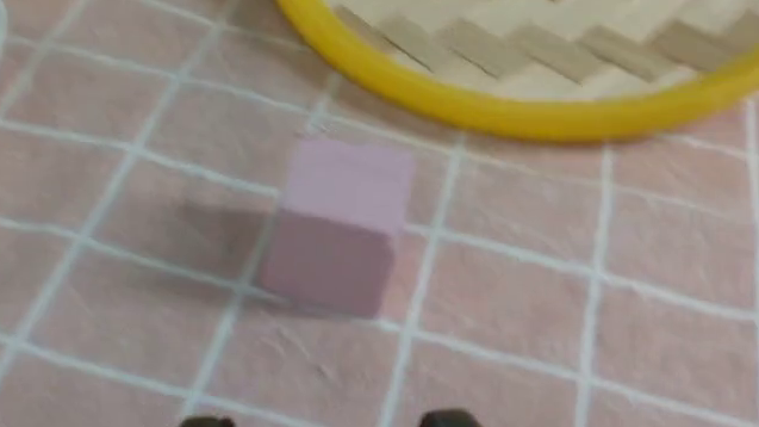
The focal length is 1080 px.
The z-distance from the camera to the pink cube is 29 centimetres.
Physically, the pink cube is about 5 centimetres in length.
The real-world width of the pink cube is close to 3 centimetres.
